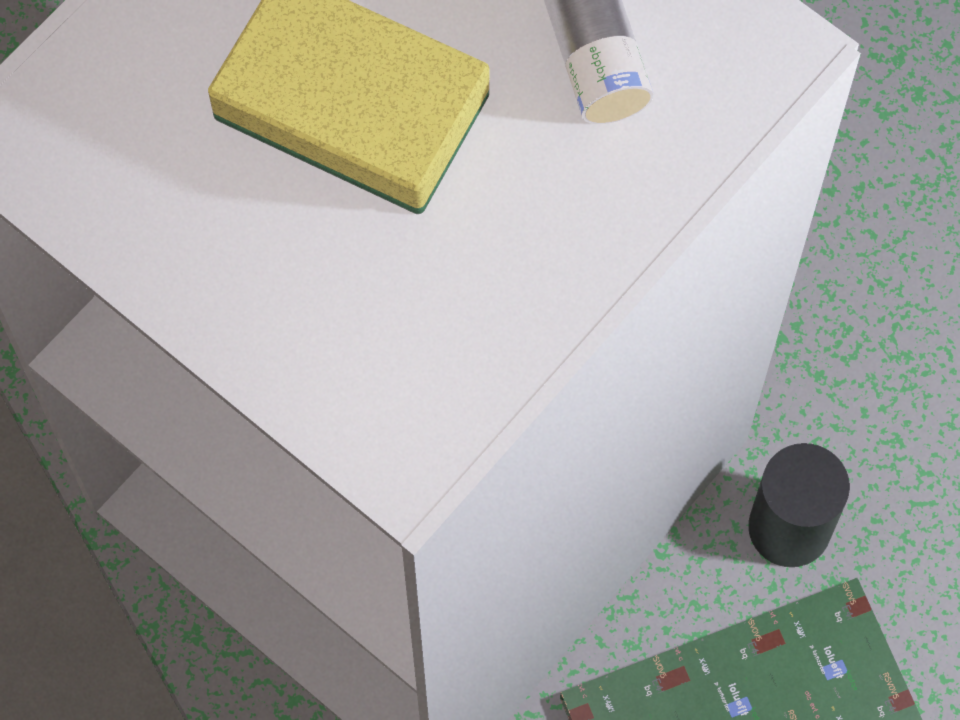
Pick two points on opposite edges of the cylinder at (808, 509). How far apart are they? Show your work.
Actual span ≈ 5.1 cm
Opposite edges: (758, 489), (837, 521)
Span in pixels = √((837 − 758)² + (521 − 489)²) = 85 px
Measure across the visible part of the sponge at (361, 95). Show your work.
Actual span ≈ 10.8 cm
Opposite edges: (238, 38), (462, 143)
Span in pixels = √((462 − 238)² + (143 − 38)²) = 247 px
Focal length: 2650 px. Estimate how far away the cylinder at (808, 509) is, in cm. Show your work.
Distance from the camera = focal length × actual span ÷ span in pixels = 2650 × 5.1 ÷ 85 = 159.0 cm
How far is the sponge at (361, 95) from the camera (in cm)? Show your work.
Distance from the camera = focal length × actual span ÷ span in pixels = 2650 × 10.8 ÷ 247 = 115.9 cm
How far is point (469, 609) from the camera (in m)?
1.290
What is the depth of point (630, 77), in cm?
114.9
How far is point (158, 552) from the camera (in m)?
1.666
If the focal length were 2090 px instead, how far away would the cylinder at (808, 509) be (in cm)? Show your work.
Distance from the camera = focal length × actual span ÷ span in pixels = 2090 × 5.1 ÷ 85 = 125.4 cm
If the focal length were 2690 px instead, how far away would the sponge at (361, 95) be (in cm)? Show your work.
Distance from the camera = focal length × actual span ÷ span in pixels = 2690 × 10.8 ÷ 247 = 117.6 cm
